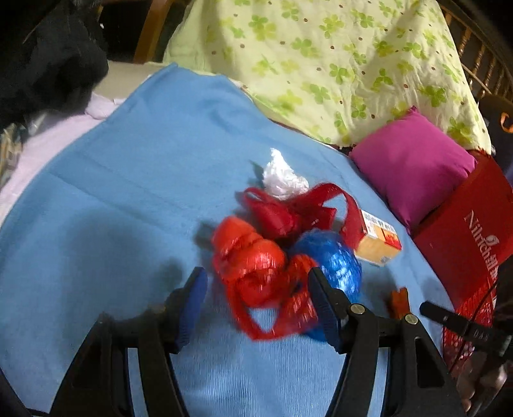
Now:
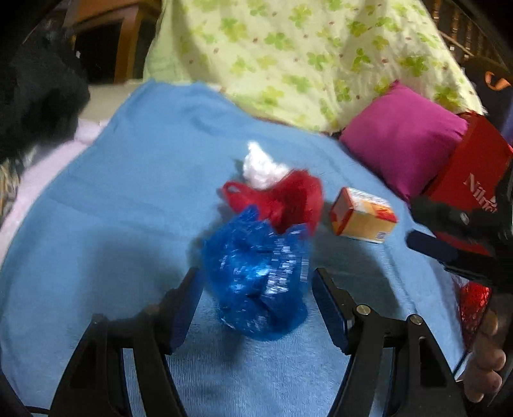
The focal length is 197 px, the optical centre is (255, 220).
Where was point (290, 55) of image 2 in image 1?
[314, 64]
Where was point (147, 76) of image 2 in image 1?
[168, 59]
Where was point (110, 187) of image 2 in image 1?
[121, 171]
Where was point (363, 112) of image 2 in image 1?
[377, 133]
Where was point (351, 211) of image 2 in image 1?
[364, 234]
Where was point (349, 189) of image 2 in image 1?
[362, 211]
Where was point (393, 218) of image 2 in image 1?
[399, 245]
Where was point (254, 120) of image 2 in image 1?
[270, 123]
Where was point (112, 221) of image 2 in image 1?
[121, 209]
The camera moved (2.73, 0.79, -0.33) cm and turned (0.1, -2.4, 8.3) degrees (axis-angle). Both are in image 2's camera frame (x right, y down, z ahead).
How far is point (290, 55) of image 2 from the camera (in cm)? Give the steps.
Match in image 1: (314, 64)
Lens distortion: too large to triangulate
Depth ≈ 61.7 cm
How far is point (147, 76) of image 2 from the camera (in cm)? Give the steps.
Match in image 1: (168, 59)
Lens distortion: too large to triangulate
Depth ≈ 60.7 cm
